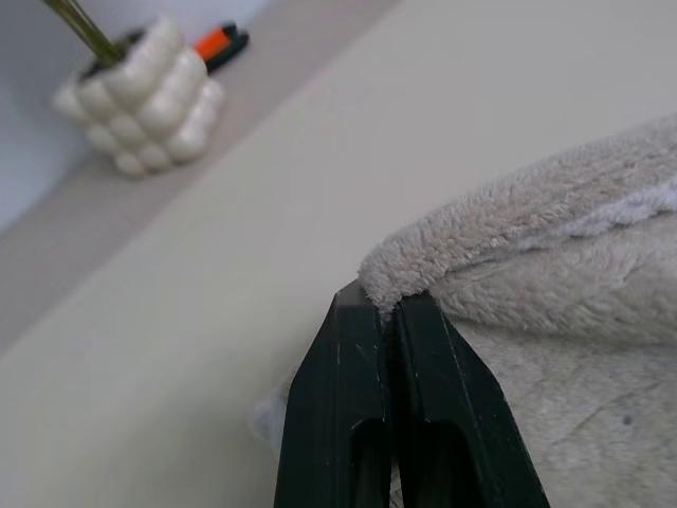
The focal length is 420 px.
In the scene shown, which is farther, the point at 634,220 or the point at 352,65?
the point at 352,65

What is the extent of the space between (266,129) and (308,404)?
10.70 inches

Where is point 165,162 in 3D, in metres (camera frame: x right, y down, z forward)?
(-0.138, -0.075, 0.335)

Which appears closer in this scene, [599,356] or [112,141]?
[599,356]

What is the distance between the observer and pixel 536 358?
0.290 ft

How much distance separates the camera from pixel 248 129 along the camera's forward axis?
0.32 m

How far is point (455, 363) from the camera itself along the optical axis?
0.07 m

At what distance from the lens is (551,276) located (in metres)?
0.08

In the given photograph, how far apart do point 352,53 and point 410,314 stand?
0.947 ft

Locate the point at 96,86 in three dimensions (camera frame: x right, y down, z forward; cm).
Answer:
(-17.1, -12.1, 29.4)

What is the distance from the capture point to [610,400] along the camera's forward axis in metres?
0.08

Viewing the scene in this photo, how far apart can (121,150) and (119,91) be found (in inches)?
2.29

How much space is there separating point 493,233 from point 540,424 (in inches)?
1.55

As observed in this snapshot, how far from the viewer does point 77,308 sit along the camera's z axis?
275 millimetres

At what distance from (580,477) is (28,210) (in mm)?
496

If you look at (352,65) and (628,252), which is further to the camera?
(352,65)

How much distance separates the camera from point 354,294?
8.1 centimetres

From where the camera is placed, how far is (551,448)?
0.08 metres

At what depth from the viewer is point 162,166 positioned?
0.34 meters

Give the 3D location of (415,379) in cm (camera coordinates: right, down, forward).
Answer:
(1.2, 1.9, 6.5)

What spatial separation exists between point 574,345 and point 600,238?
0.075 ft
